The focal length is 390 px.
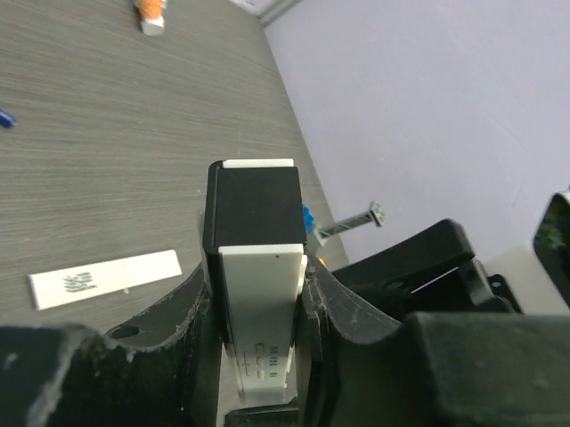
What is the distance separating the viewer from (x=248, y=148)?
0.628 meters

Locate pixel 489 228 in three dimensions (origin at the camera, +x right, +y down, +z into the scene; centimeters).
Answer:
(36.4, 2.6, 69.5)

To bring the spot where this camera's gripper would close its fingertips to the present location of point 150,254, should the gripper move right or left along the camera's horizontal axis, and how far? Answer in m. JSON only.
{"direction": "left", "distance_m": 0.131}

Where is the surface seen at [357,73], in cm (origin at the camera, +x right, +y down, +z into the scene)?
(14.9, -29.0, 79.9)

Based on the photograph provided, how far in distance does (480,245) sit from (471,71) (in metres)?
0.313

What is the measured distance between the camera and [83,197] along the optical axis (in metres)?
0.353

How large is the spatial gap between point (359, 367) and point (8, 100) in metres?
0.392

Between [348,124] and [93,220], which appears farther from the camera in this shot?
[348,124]

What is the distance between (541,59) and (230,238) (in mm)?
758

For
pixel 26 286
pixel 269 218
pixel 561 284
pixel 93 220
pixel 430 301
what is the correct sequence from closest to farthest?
pixel 269 218
pixel 561 284
pixel 430 301
pixel 26 286
pixel 93 220

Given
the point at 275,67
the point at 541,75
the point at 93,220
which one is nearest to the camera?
the point at 93,220

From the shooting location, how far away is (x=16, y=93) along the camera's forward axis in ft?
1.095

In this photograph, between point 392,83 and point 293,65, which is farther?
point 293,65

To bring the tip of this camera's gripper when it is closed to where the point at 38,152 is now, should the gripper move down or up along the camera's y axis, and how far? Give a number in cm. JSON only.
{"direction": "up", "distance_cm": 7.3}

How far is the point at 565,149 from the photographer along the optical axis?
25.04 inches

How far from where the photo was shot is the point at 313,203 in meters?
0.755

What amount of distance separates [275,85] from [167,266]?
0.528 metres

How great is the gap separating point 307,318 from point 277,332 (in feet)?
0.088

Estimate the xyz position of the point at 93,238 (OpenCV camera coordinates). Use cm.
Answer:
(-17.7, 2.3, 34.7)

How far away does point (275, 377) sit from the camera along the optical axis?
0.140 meters

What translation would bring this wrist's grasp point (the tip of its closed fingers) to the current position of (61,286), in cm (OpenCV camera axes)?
(-17.3, 4.1, 15.4)

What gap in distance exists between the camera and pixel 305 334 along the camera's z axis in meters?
0.093

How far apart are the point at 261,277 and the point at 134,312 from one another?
0.307 metres

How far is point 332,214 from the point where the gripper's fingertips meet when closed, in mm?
694

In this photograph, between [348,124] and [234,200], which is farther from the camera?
[348,124]

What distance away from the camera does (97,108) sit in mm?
403

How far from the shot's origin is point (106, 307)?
1.095ft
